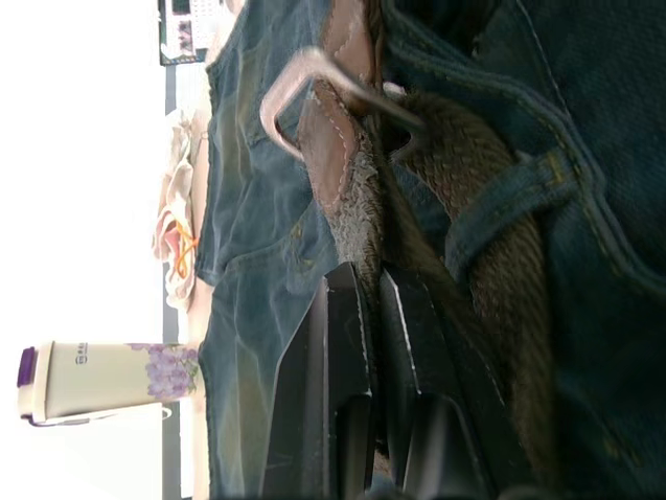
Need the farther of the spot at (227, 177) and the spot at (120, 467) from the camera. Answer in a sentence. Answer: Comparing the spot at (227, 177) with the spot at (120, 467), the object at greater depth is the spot at (120, 467).
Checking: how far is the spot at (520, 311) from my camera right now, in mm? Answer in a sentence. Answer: From the look of it, the spot at (520, 311) is 89 millimeters from the camera.
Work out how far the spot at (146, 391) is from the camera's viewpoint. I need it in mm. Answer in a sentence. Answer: The spot at (146, 391) is at a depth of 443 millimeters.
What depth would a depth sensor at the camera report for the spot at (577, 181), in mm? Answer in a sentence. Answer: Relative to the camera, the spot at (577, 181) sits at a depth of 89 millimeters.
